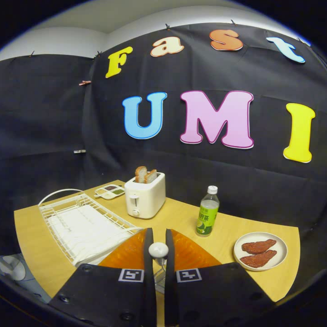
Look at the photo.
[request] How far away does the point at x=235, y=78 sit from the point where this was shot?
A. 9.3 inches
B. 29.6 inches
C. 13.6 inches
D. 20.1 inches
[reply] D.
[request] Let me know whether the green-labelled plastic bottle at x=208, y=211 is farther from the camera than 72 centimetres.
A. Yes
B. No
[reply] B.
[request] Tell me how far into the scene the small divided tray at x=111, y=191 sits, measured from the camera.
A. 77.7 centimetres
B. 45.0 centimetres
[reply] A.
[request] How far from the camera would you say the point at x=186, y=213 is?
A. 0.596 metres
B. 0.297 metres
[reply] A.
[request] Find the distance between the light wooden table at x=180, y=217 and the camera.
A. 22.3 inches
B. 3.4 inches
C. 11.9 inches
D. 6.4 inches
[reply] A.
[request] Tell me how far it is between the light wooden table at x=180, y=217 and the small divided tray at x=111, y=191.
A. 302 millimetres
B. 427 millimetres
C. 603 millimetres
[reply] B.
